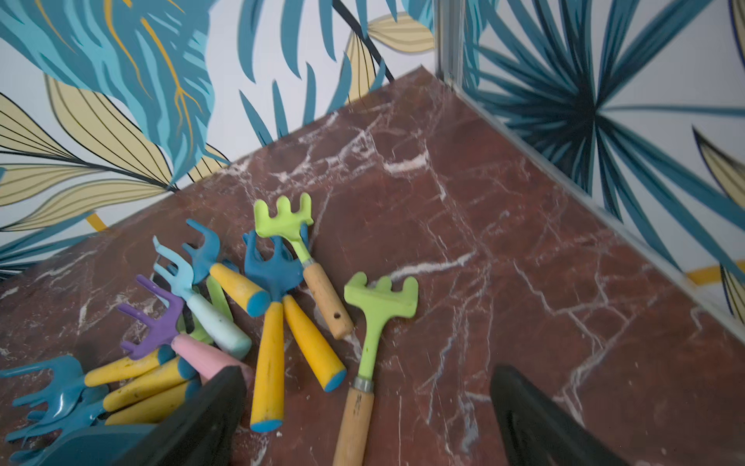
> Relative distance to fingertips: is the wooden handle seen at 337,319 or the pink handle seen at 208,360 closer?
Looks like the wooden handle.
